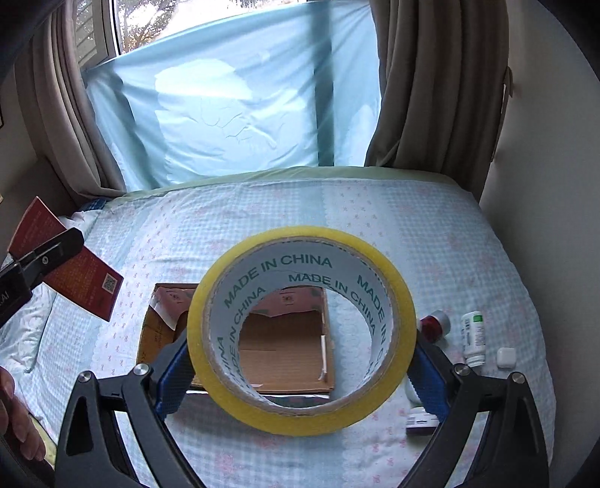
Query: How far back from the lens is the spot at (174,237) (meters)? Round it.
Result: ~0.58 meters
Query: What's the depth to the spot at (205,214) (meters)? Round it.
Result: ~0.62 meters
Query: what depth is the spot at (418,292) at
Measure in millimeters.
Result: ~427 millimeters
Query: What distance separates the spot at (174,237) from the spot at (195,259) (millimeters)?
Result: ~126 millimeters
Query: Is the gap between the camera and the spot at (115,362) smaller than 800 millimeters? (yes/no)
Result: Yes
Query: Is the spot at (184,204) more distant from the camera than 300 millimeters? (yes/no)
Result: Yes
